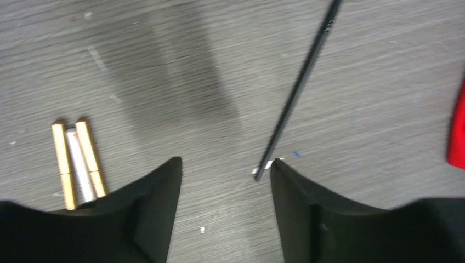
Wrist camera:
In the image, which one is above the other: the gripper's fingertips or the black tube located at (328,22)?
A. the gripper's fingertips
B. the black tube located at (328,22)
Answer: B.
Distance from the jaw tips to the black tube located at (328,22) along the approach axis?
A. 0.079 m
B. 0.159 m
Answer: A.
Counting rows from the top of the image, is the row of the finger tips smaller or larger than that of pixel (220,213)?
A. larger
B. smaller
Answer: B.
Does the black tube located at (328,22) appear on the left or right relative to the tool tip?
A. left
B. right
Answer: B.
